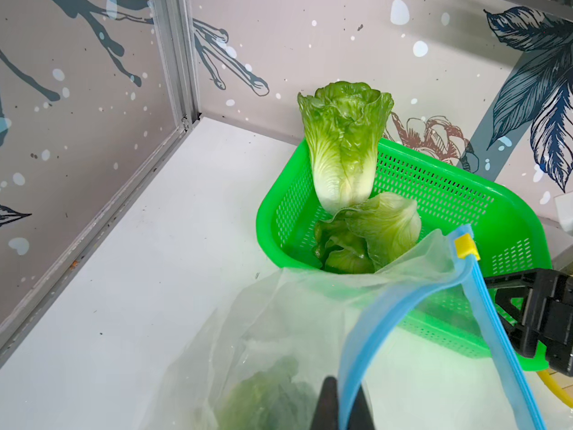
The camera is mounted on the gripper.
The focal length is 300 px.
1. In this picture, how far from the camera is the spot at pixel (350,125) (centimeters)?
It's about 38 cm away.
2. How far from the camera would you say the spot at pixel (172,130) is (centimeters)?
It's about 66 cm away.
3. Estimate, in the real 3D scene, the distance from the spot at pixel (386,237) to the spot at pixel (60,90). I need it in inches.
My estimate is 17 in.
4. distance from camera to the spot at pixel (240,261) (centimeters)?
44 cm from the camera.
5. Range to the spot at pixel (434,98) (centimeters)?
51 cm, roughly.
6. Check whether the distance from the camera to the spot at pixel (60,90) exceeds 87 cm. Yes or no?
No.
